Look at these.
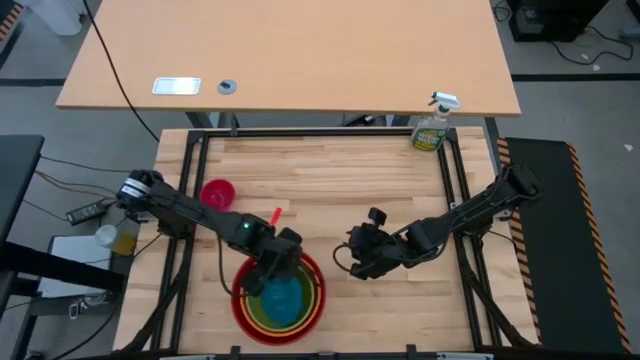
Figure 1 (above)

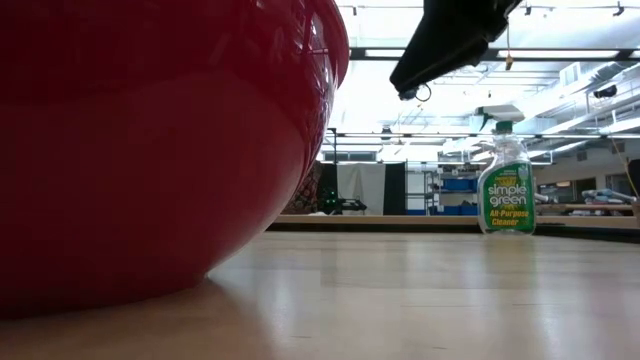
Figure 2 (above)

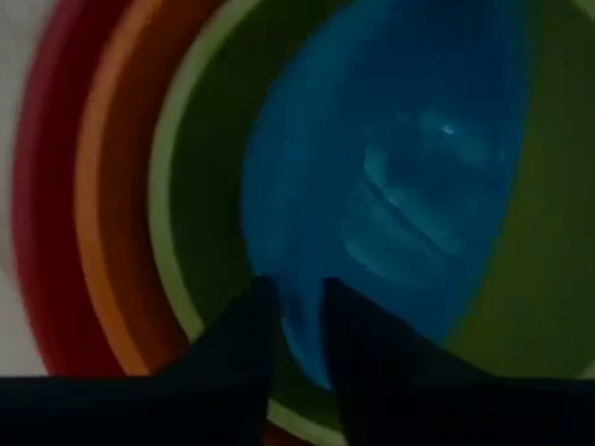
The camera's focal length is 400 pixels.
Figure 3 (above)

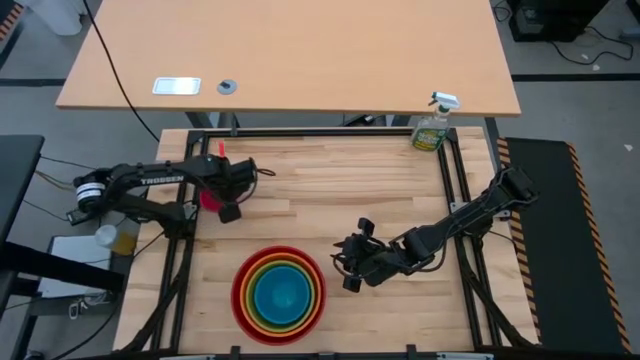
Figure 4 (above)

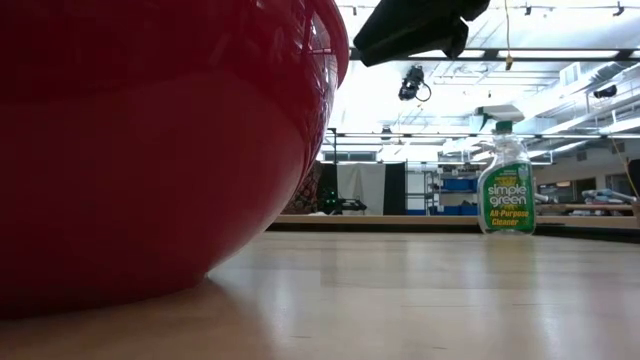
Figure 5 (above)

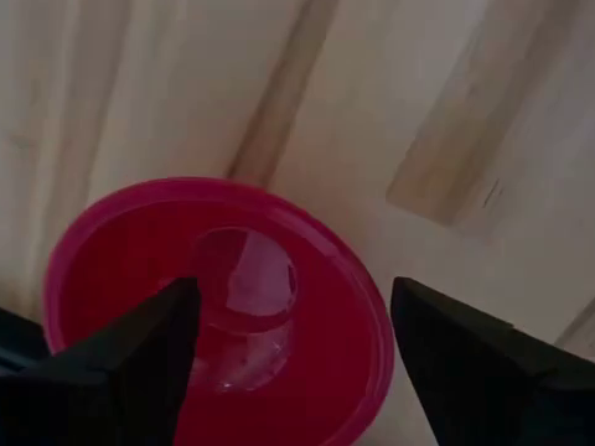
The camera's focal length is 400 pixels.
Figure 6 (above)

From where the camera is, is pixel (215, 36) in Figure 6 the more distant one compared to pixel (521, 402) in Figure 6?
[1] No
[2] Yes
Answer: [2] Yes
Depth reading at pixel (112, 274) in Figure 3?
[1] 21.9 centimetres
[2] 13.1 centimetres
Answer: [2] 13.1 centimetres
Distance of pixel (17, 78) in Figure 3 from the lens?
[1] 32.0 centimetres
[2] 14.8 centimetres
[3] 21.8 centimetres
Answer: [3] 21.8 centimetres
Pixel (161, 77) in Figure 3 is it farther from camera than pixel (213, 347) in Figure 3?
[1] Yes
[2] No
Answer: [1] Yes
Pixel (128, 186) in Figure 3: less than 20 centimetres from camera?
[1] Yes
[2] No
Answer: [1] Yes
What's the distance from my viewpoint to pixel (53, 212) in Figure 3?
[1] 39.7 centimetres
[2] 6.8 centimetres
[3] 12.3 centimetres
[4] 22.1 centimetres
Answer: [3] 12.3 centimetres
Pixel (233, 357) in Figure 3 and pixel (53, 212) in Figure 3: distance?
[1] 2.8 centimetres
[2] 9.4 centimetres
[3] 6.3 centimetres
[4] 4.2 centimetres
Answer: [2] 9.4 centimetres
